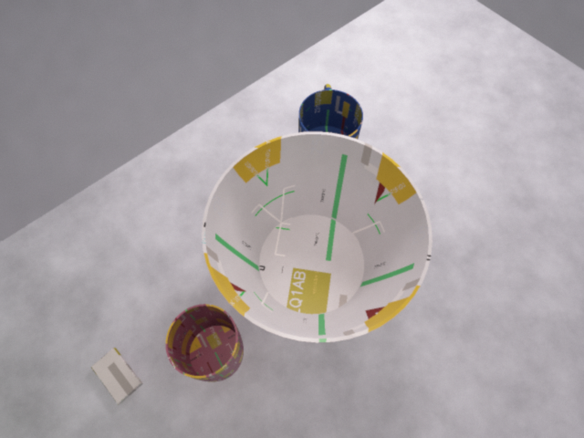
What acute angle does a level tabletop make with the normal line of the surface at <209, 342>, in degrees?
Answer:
90
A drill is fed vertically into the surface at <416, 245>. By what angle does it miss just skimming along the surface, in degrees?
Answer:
20
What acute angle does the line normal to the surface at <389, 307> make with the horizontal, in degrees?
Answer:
19
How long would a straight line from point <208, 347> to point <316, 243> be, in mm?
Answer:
190
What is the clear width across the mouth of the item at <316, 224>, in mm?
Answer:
238
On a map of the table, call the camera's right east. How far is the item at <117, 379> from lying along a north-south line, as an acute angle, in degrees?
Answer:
44
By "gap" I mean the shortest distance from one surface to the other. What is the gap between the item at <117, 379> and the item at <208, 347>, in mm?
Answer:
57
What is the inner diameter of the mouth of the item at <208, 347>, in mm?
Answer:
69
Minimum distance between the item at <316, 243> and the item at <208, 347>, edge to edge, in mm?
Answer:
14
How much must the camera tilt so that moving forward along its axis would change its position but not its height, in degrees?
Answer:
64
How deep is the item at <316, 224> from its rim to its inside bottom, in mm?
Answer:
117
